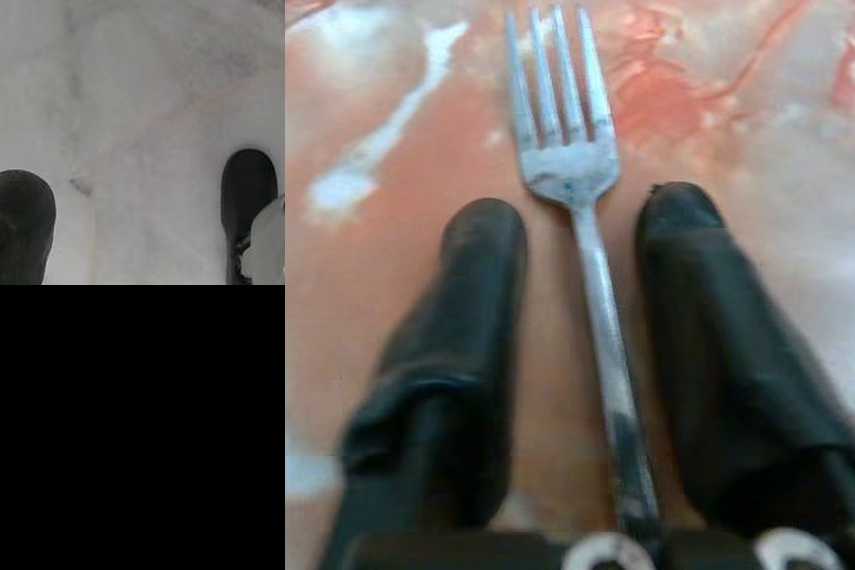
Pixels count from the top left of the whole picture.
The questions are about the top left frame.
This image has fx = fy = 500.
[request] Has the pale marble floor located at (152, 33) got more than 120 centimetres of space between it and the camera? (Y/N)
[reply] N.
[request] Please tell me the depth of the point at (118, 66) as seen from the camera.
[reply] The depth of the point at (118, 66) is 60.5 centimetres.
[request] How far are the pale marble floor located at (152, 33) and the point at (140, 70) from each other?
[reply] As the crow flies, the pale marble floor located at (152, 33) to the point at (140, 70) is 4.6 centimetres.
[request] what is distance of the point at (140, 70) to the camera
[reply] Relative to the camera, the point at (140, 70) sits at a depth of 60.2 centimetres.
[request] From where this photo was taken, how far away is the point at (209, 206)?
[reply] From the viewpoint of this photo, the point at (209, 206) is 59.4 centimetres away.
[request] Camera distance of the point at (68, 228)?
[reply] The image puts the point at (68, 228) at a depth of 61.0 centimetres.
